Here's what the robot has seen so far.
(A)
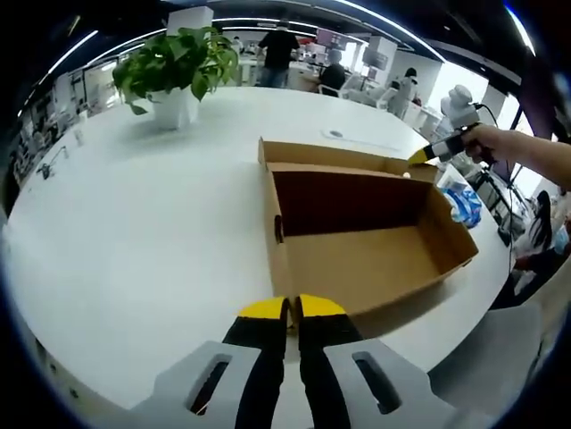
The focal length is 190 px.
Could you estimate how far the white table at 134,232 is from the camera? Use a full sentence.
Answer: The white table at 134,232 appears at a camera distance of 8.1 inches.
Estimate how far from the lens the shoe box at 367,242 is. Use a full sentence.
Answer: From the lens, the shoe box at 367,242 is about 9.8 inches away.
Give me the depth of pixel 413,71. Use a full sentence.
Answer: Pixel 413,71 is at a depth of 81.4 inches.
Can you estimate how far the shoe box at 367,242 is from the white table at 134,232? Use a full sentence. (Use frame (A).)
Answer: distance from the white table at 134,232 to the shoe box at 367,242 is roughly 13.5 inches
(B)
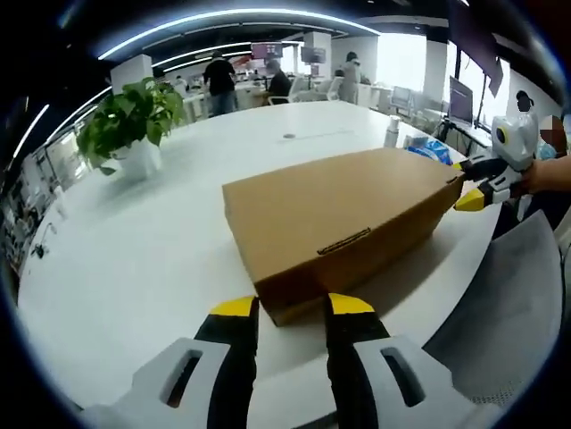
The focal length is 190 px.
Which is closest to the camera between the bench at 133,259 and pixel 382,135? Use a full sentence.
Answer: Between pixel 382,135 and the bench at 133,259, the nearer to the camera turns out to be the bench at 133,259.
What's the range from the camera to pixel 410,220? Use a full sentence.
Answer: The depth at pixel 410,220 is 5.6 inches.
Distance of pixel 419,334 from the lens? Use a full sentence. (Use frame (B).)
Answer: From the lens, pixel 419,334 is about 5.9 inches away.
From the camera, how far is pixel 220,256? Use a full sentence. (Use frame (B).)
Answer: Along the camera's viewing axis, pixel 220,256 is 9.7 inches out.
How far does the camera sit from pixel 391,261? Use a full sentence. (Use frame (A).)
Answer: Along the camera's viewing axis, pixel 391,261 is 9.1 inches out.
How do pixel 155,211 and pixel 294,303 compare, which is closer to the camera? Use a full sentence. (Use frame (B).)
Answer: Weighing pixel 155,211 against pixel 294,303 for camera distance, the nearer is pixel 294,303.
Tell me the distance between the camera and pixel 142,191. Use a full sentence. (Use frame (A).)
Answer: The camera is separated from pixel 142,191 by 10.2 inches.
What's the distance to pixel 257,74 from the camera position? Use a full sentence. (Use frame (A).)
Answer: Pixel 257,74 is at a depth of 89.8 inches.
